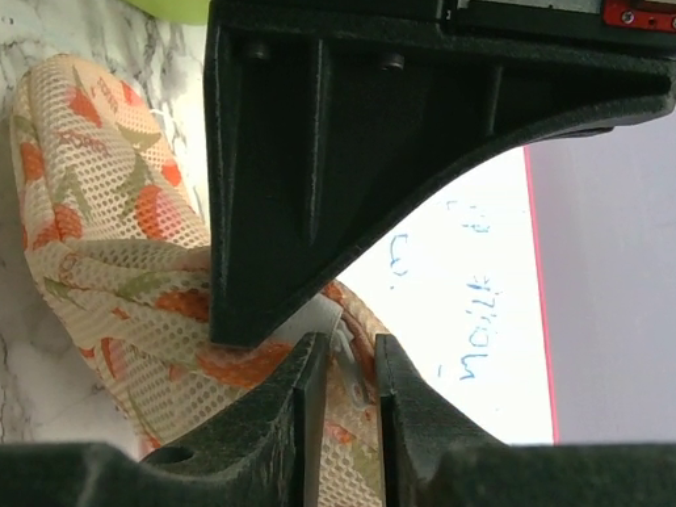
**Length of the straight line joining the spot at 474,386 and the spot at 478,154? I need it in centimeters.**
44.5 cm

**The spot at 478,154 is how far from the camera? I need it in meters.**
0.125 m

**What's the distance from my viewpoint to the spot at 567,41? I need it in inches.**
4.3 in

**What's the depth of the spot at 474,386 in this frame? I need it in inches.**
21.0 in

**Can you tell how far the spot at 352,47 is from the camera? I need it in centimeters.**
12.4 cm

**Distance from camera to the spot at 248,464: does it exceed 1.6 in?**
yes

